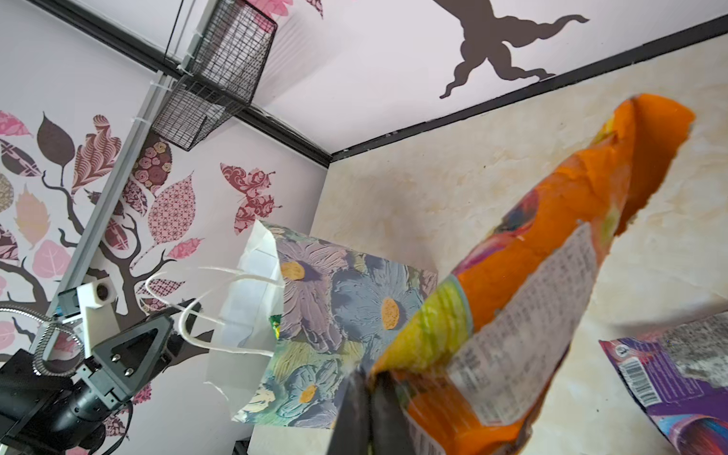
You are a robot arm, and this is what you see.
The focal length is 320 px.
(1) Check the photo: how much farther is point (63, 252) than point (631, 24) (inches)? No need to be exact.
Solution: 10 in.
(2) How far off is point (582, 137) from point (63, 252) (inches)? No need to be exact.
Solution: About 36 in.
(3) Determine the distance from point (449, 221) to point (35, 103). In inches, please. No need to be exact.
Solution: ~32 in
(4) Work out how far point (491, 15) is from point (631, 24). In inches, please. No need to be exact.
Solution: They're about 7 in apart.
